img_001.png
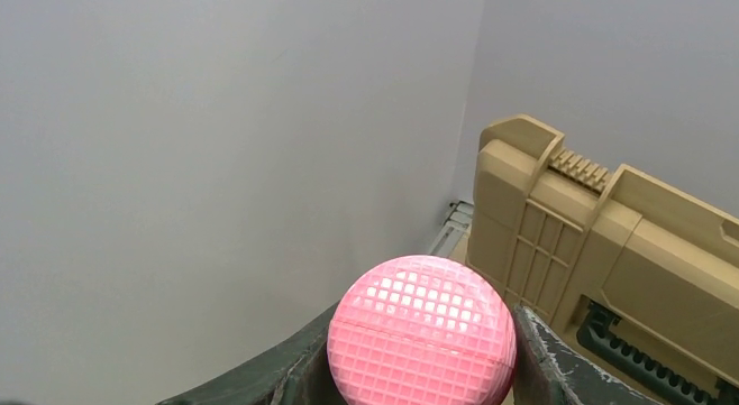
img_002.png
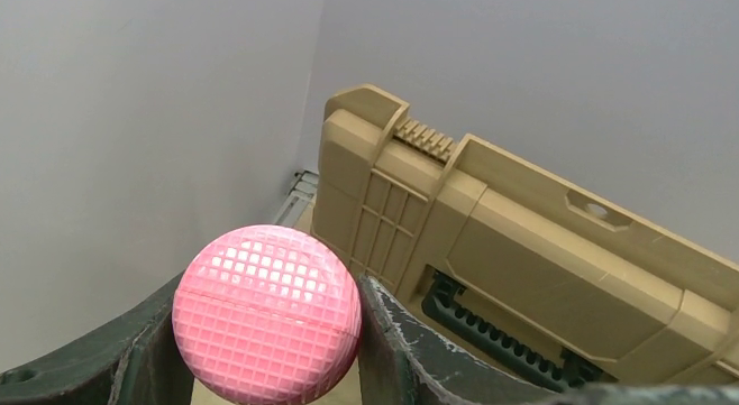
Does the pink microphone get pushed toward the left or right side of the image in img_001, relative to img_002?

Right

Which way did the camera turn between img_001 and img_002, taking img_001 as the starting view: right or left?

Right

